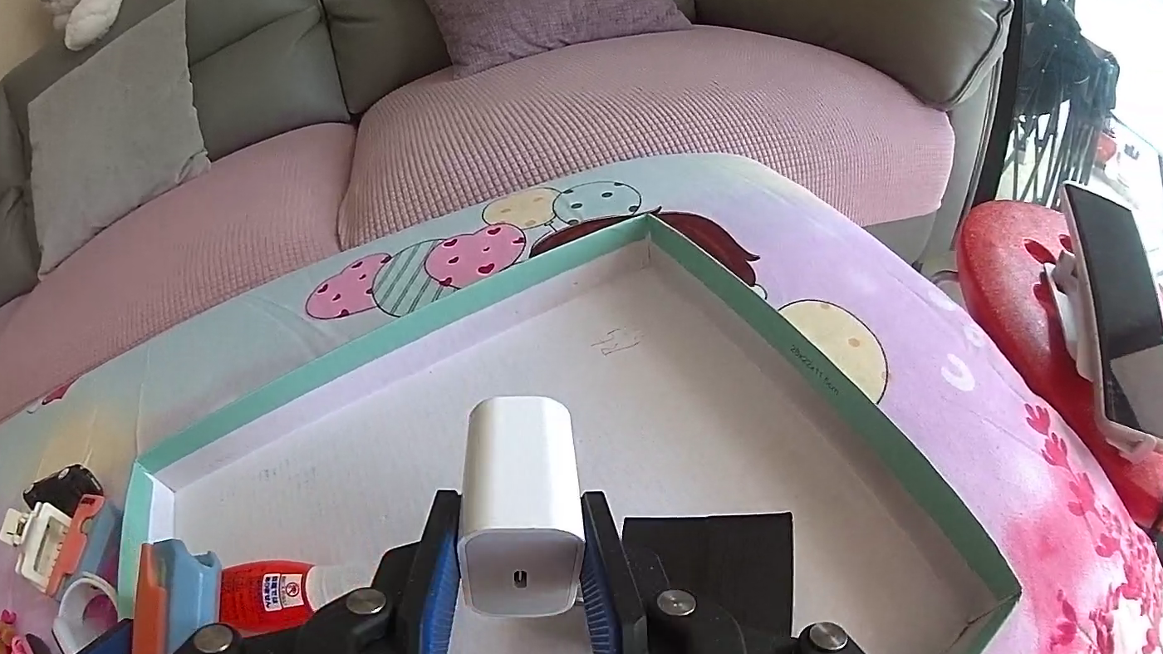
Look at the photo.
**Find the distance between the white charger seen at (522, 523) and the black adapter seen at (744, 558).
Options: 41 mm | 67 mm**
67 mm

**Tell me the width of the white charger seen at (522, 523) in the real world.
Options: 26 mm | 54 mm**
26 mm

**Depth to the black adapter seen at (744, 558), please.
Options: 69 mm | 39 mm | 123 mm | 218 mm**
123 mm

